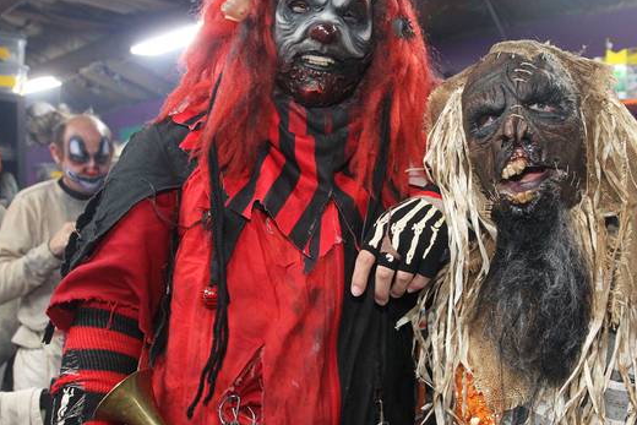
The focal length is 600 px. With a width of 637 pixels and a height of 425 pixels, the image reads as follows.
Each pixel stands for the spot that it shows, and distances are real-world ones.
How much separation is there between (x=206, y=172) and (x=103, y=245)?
0.22 m

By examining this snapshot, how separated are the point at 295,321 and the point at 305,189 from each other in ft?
0.86

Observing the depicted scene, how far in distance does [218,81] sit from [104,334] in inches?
20.7

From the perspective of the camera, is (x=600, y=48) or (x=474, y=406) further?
(x=600, y=48)

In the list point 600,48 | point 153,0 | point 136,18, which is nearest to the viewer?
point 600,48

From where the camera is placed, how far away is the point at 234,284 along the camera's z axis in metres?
1.11

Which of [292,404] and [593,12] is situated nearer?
[292,404]

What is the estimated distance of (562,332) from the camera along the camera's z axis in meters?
1.04

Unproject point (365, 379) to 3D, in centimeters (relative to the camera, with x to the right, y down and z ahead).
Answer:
(9, 32, 113)

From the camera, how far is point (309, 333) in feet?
3.57

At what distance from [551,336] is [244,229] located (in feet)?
1.97

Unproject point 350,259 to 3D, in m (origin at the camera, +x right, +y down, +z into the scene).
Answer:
(0.06, 0.09, 1.15)

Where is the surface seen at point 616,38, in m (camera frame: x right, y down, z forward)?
(1.82, -1.06, 3.48)

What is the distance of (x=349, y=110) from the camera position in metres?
1.23

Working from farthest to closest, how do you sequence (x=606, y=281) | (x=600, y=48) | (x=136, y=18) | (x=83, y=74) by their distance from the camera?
(x=83, y=74) > (x=136, y=18) > (x=600, y=48) > (x=606, y=281)

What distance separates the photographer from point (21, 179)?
437 centimetres

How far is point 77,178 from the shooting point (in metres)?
2.65

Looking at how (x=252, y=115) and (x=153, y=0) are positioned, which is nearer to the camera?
(x=252, y=115)

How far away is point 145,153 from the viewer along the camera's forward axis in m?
1.16

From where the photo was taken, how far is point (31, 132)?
560 centimetres

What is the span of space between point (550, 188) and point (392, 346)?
44 centimetres

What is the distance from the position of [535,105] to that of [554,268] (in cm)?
31

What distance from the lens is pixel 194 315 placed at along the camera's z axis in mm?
1091
